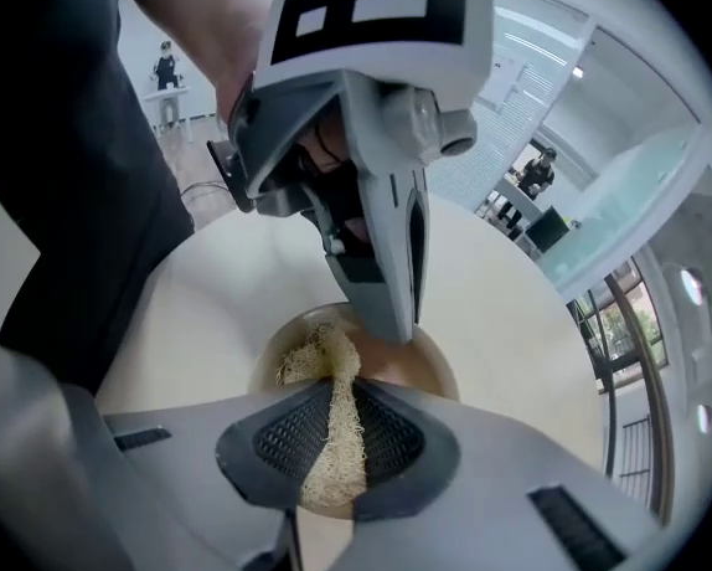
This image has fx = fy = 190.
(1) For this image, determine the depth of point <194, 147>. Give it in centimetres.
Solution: 138.2 centimetres
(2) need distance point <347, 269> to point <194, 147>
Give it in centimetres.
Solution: 271.9 centimetres
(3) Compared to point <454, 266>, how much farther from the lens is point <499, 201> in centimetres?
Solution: 222.2 centimetres
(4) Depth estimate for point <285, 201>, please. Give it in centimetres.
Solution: 10.6 centimetres
